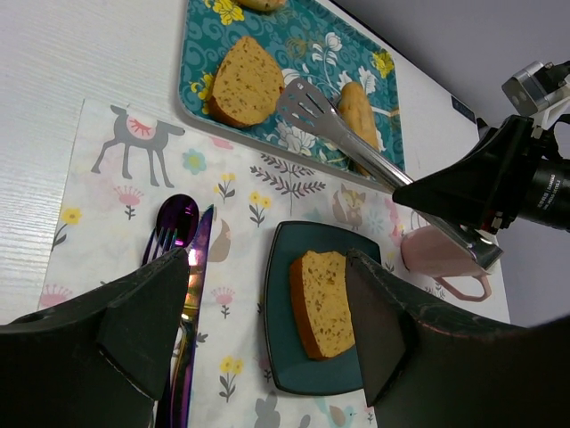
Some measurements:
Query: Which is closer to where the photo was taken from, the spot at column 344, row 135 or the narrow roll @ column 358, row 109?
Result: The spot at column 344, row 135
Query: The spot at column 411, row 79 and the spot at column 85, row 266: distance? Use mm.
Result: Roughly 659 millimeters
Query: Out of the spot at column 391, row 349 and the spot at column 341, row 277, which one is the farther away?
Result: The spot at column 341, row 277
